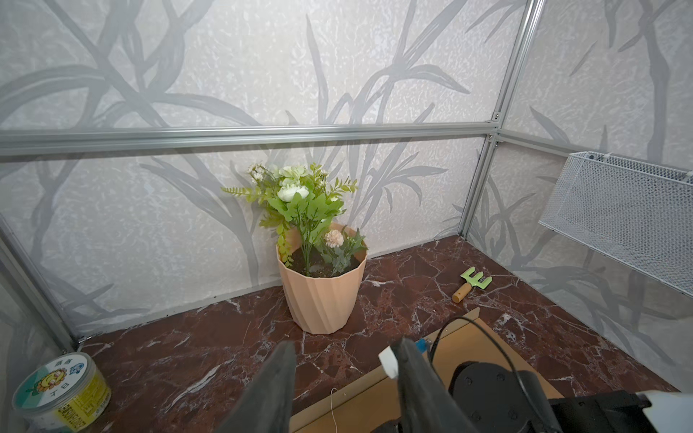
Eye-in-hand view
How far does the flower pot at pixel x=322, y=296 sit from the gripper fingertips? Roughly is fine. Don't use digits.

Three hundred ninety-one millimetres.

